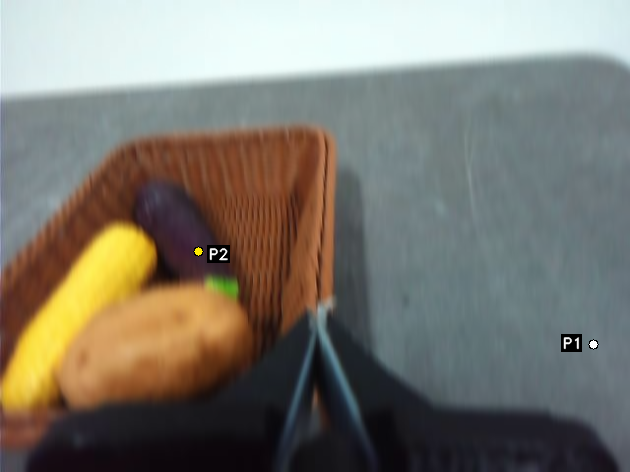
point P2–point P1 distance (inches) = 10
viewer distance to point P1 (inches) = 10
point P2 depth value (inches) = 11
